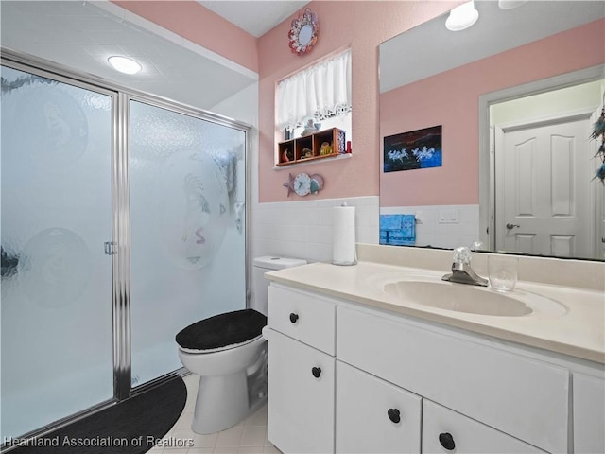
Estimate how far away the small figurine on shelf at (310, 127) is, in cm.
174.5
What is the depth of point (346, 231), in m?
1.422
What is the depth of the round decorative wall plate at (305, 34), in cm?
174.5
